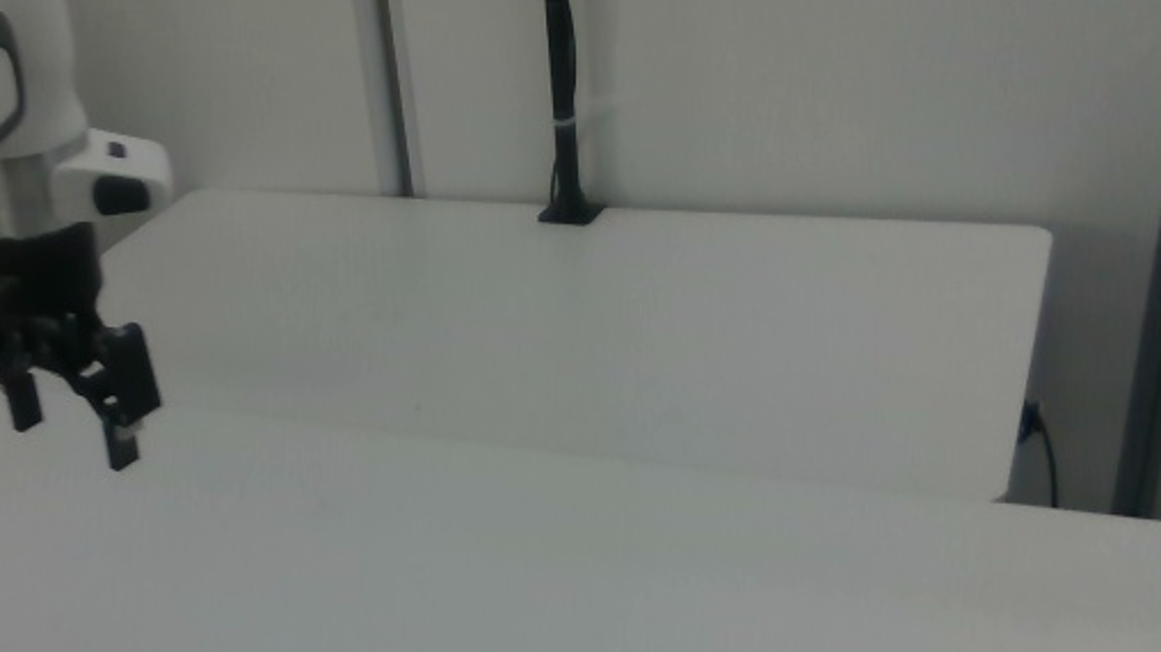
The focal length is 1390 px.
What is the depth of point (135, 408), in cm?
87.0
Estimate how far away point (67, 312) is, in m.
0.846
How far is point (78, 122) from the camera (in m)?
0.807
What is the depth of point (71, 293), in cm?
84.3
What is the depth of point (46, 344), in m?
0.864
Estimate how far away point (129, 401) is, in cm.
86.1
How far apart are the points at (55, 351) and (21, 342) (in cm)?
3.0
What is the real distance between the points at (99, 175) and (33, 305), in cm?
9.2
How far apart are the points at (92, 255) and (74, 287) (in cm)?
2.5
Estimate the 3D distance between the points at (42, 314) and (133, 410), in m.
0.080
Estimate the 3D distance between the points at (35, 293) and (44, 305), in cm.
0.9
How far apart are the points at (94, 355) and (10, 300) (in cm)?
6.8
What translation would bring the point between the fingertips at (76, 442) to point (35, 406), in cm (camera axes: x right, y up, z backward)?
-3.3, 2.6, -1.8
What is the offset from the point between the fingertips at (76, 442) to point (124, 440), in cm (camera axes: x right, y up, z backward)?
4.2, 0.0, 4.5
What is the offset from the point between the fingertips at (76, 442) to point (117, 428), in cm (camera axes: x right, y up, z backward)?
3.9, 0.7, 4.9
